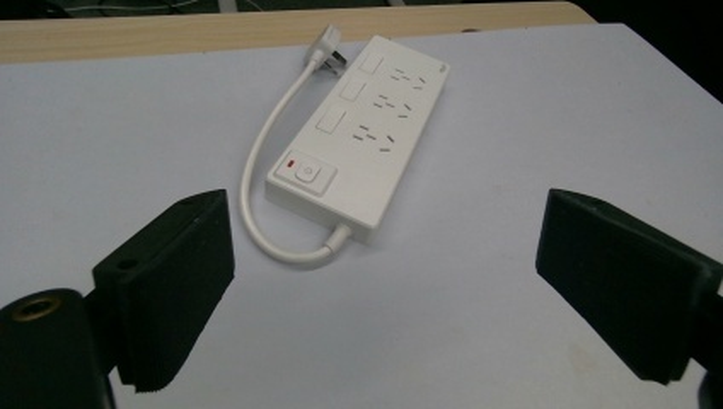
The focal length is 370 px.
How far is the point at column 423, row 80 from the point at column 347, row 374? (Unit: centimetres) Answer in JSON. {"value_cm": 26.2}
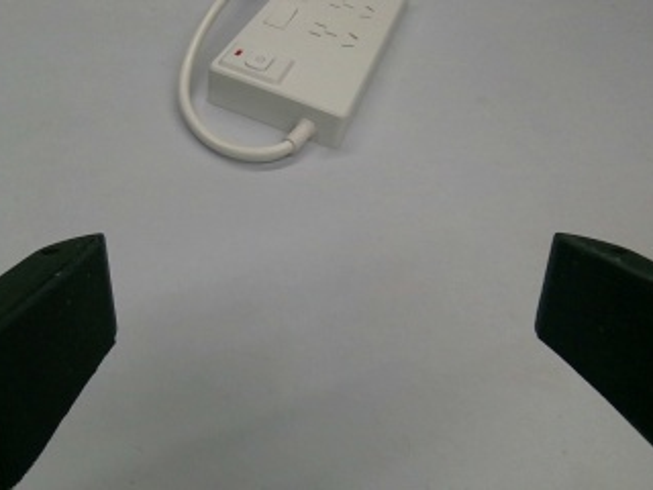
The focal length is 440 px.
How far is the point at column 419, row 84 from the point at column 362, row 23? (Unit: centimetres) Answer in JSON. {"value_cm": 5.9}
